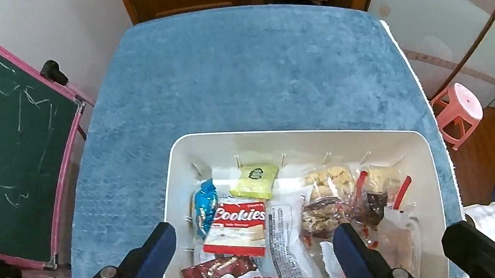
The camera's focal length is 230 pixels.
<question>What's the actual width across the red-and-white packet at (237,231) (centimeters)? Format: JSON</question>
<answer>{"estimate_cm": 6}</answer>
<question>What distance separates the white bin from the camera (centimeters)? Format: JSON</question>
<answer>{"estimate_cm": 28}</answer>
<question>i need the depth for the blue snack packet at (206,197)
Measure in centimeters. Format: JSON</question>
<answer>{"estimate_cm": 28}</answer>
